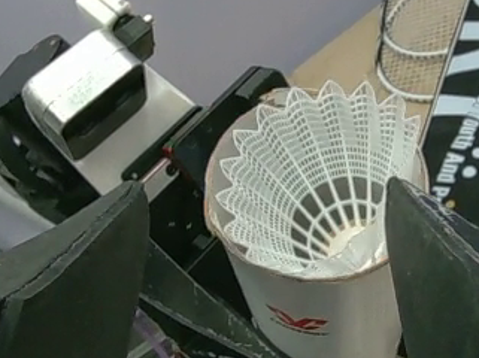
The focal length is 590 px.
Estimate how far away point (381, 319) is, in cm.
19.8
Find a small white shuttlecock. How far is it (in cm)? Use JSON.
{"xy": [309, 172], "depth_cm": 19.0}
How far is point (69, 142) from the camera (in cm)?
22.4
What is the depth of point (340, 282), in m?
0.17
